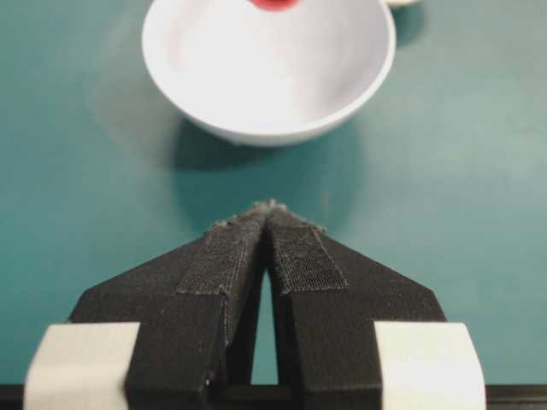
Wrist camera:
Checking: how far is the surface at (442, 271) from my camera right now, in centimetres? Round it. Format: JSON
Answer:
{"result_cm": 29}
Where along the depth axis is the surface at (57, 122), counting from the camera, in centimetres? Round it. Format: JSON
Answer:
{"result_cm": 34}
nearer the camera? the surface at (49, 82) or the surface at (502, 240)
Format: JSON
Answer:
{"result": "surface at (502, 240)"}
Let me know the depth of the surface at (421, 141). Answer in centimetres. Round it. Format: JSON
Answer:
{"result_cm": 33}
